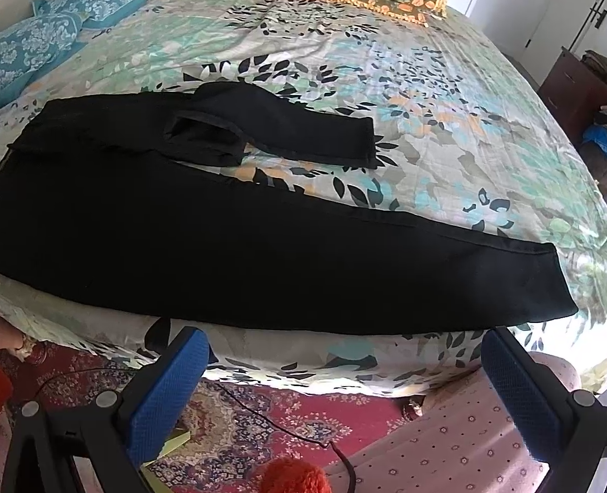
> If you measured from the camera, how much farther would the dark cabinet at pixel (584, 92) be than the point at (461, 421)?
90.9 cm
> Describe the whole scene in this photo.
A black garment is spread out across a bed covered with a leafy, pastel-coloured sheet, with blue patterned pillows in the upper left corner. Two dark gripper fingers with blue pads reach in from the bottom. Below the bed is a red patterned rug, and part of a person in pink dotted clothing is visible.
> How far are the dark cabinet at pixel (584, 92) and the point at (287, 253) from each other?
196.0 cm
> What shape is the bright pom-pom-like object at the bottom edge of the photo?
Round and fluffy
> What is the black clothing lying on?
It is lying on a bed with a leaf-print sheet.
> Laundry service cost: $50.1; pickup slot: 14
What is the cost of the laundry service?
$50.1
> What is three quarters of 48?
36
